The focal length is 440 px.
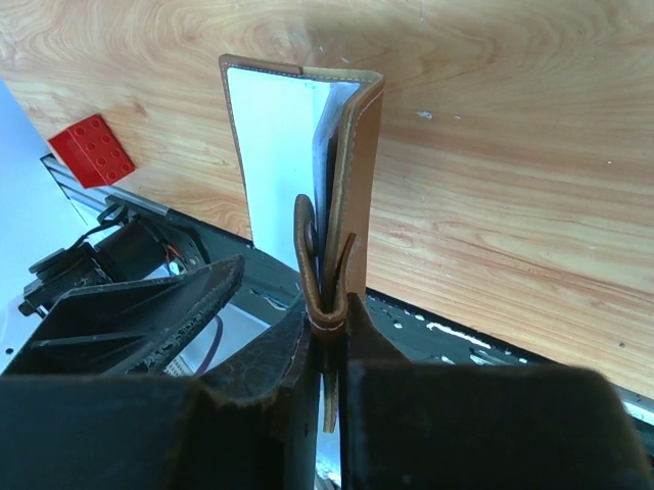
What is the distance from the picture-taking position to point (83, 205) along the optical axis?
27.98 inches

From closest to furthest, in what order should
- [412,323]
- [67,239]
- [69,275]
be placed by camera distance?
[412,323]
[69,275]
[67,239]

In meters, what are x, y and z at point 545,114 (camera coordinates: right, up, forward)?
(0.081, 0.049, 0.158)

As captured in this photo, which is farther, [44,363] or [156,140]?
[156,140]

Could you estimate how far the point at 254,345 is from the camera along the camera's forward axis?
94 millimetres

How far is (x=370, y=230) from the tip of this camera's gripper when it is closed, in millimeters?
126

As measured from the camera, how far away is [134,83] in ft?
1.158

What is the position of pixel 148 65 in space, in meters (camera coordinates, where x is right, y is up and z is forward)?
(-0.128, 0.130, 0.321)

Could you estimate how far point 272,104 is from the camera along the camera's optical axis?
0.580 ft

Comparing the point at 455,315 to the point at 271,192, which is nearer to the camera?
the point at 271,192

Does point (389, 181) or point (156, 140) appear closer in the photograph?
point (389, 181)

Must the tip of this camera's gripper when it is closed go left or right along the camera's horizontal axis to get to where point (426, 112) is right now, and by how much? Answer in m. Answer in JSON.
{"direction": "right", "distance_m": 0.043}

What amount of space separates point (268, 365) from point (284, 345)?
12 mm

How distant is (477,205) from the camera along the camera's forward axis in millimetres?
205

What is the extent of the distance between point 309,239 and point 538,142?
0.345ft

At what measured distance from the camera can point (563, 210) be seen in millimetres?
177

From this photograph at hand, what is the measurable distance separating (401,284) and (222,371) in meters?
0.217

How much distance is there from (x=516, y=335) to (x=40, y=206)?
0.740 meters

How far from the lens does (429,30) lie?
0.168 meters

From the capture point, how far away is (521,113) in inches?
6.45

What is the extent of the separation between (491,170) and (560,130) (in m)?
0.035

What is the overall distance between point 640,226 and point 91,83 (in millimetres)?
436

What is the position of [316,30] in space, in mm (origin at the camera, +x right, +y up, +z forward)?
(-5, 100, 203)

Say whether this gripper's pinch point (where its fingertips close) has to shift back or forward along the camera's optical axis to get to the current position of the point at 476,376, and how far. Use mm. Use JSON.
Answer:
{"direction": "back", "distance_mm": 115}

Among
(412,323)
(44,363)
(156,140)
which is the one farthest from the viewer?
(156,140)

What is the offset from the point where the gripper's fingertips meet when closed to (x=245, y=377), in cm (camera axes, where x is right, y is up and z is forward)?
(-1.6, -0.5, -7.4)

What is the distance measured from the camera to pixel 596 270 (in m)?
0.184
